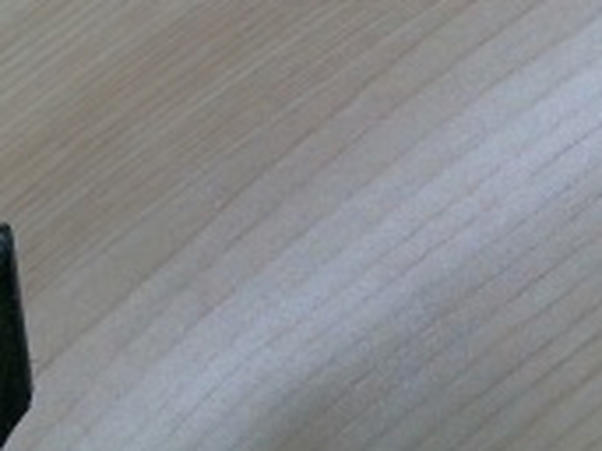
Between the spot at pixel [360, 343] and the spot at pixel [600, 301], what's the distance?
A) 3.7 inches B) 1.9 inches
B
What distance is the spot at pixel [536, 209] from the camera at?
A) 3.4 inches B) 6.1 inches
B
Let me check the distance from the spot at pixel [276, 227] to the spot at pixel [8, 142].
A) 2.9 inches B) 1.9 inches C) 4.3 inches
A
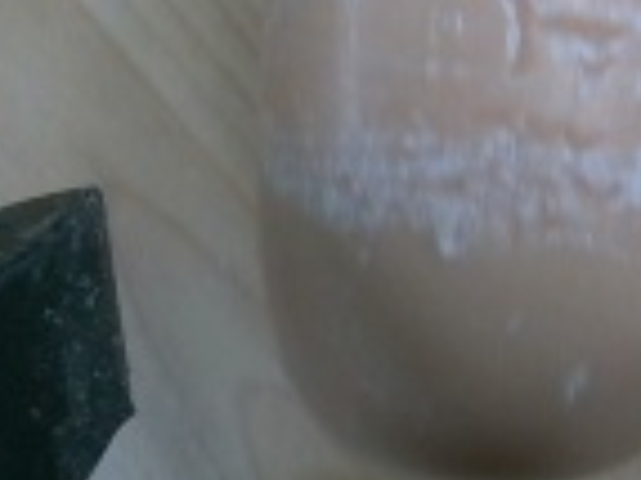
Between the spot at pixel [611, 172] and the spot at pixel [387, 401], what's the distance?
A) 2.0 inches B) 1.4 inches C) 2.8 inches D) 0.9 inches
B
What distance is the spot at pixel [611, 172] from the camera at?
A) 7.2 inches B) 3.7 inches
B
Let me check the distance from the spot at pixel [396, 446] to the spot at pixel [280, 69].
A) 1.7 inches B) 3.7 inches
A
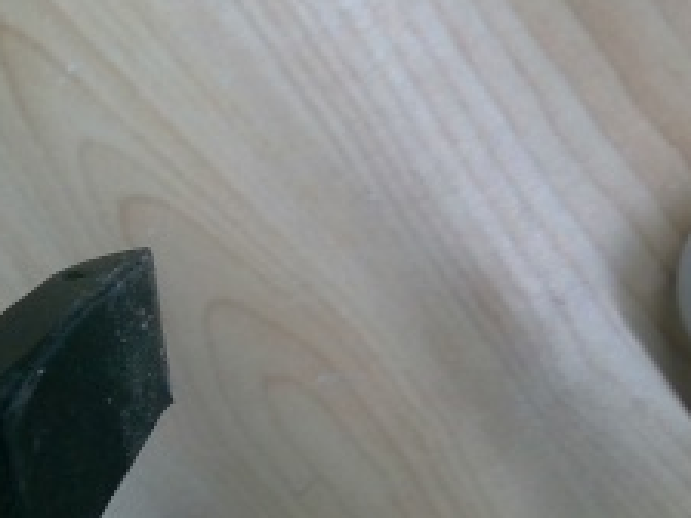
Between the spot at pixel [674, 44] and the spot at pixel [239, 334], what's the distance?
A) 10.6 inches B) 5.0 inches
B
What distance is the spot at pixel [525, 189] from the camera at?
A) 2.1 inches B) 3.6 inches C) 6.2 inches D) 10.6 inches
C
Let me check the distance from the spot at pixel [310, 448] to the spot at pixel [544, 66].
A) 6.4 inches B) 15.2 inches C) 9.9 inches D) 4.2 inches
D
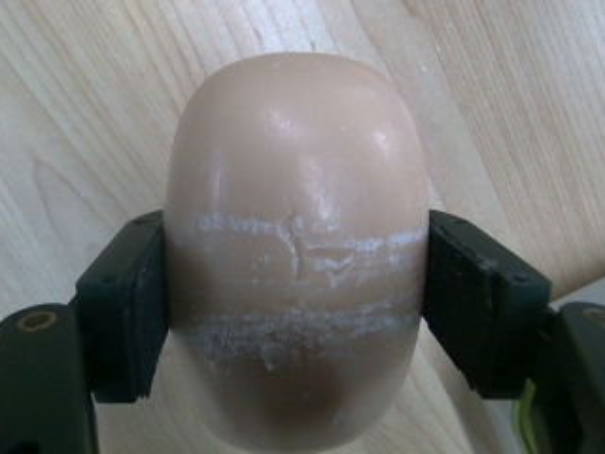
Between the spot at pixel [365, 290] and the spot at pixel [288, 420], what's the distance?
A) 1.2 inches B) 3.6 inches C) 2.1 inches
A
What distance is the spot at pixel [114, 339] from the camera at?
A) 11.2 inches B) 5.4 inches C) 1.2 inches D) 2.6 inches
D
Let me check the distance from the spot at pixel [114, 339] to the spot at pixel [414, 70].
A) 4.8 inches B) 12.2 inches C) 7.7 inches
A
